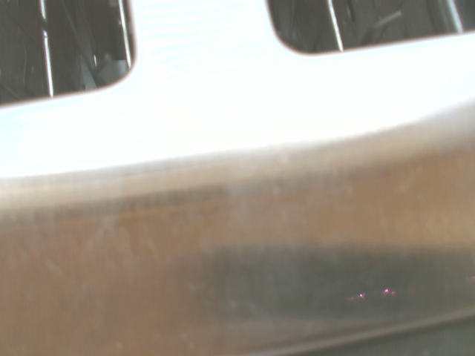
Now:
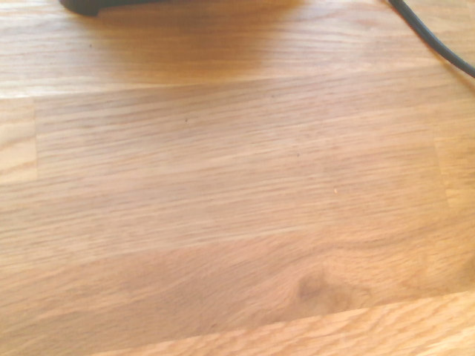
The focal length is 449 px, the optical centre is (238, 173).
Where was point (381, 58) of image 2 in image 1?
out of view
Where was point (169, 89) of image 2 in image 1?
out of view
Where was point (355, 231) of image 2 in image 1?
out of view
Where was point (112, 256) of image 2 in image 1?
out of view
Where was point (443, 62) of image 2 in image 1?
out of view
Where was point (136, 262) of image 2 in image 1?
out of view
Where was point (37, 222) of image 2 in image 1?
out of view
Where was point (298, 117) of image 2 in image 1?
out of view
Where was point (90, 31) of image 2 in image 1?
out of view
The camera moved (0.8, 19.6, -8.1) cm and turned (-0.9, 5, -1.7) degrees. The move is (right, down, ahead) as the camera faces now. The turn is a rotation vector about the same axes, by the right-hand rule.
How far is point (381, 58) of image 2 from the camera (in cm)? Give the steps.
Same point in image 1: out of view, so can't triangulate
Estimated depth ≈ 30.1 cm
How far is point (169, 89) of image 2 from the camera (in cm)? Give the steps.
Same point in image 1: out of view, so can't triangulate
Estimated depth ≈ 27.6 cm
